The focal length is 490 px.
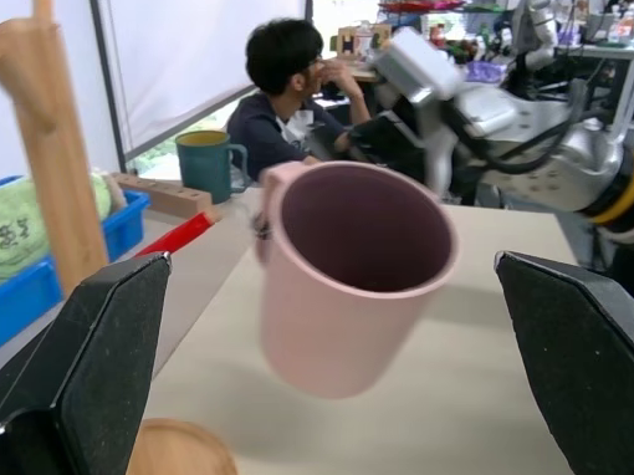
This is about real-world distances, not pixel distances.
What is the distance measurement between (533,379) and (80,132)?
19.6 centimetres

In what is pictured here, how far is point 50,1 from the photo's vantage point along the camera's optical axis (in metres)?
0.204

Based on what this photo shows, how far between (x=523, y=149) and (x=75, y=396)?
1.047 feet

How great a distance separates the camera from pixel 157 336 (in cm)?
9.4

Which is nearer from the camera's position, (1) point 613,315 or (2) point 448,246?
(1) point 613,315

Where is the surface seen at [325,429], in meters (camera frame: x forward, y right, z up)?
(0.366, 0.006, -0.144)

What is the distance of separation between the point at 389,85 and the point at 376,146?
0.038m

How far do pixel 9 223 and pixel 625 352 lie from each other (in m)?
0.621

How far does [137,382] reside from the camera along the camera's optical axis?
0.080 metres

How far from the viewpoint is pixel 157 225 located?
2.283 feet

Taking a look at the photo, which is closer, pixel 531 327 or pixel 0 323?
pixel 531 327

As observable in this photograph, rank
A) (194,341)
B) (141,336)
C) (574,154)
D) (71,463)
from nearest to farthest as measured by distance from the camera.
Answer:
(71,463) < (141,336) < (574,154) < (194,341)

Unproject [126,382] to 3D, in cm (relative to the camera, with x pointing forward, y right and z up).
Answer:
(7.5, -3.0, -2.3)

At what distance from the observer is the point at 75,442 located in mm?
60

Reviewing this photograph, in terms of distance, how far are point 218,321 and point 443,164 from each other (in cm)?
27.7

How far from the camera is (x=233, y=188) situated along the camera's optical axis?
0.787 metres

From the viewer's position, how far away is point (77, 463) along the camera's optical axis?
0.201 ft

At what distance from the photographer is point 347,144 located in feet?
1.065

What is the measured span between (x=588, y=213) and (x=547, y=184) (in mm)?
44

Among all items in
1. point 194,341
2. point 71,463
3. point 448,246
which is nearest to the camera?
point 71,463

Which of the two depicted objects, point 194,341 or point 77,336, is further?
point 194,341

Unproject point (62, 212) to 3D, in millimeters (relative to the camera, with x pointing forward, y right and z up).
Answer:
(205, -109, 11)

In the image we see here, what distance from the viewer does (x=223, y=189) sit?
766 millimetres
